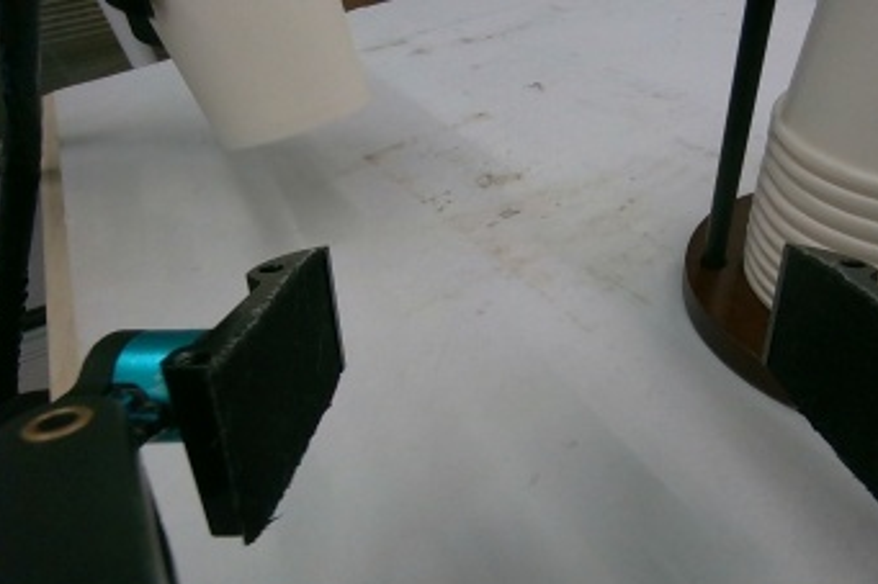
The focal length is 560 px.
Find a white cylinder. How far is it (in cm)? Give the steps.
Location: (266, 57)
Edge pixels: (185, 79), (345, 31)
Size in the image = √((345 − 185)² + (79 − 31)²) = 167 px
Physical size ≈ 5.5 cm
Distance = focal length × physical size ÷ size in the image = 560 × 5.5 ÷ 167 = 18.4 cm
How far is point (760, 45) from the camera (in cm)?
13.2
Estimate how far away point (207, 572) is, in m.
0.130
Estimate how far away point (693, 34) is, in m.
0.384
